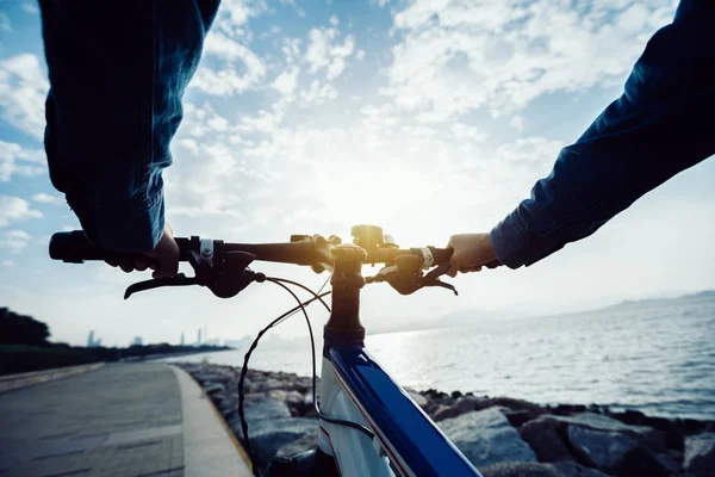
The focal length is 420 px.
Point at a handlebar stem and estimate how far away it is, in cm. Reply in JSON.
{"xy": [347, 291], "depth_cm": 54.6}
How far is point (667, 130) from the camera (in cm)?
37.6
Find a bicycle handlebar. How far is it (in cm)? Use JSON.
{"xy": [261, 252], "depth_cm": 55.3}
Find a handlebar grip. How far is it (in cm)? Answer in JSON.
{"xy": [84, 249], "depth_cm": 48.3}
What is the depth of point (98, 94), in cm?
23.9
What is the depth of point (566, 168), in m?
0.44
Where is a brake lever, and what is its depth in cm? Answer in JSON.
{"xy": [160, 284], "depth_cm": 49.3}
